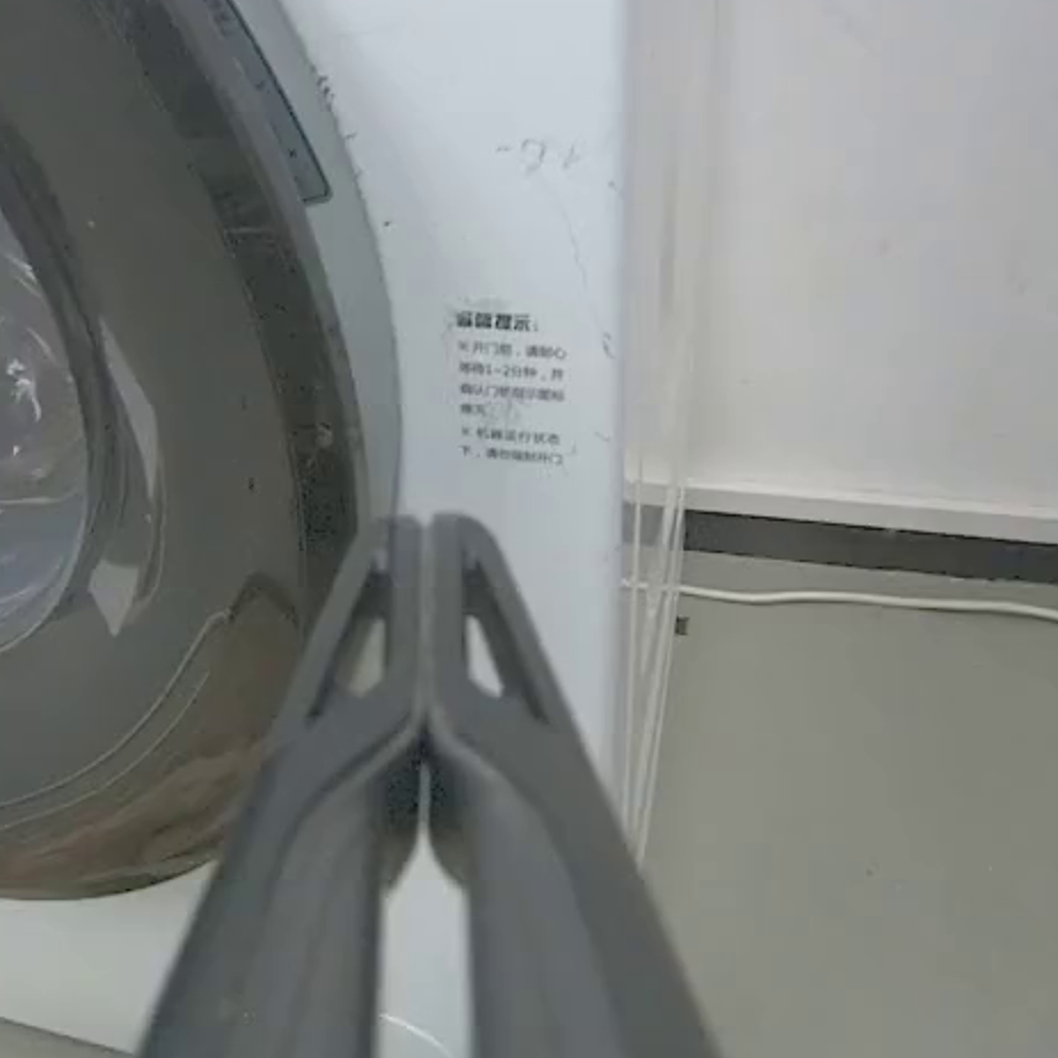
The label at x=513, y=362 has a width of 3.0 centimeters.
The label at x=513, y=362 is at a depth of 29.7 centimeters.
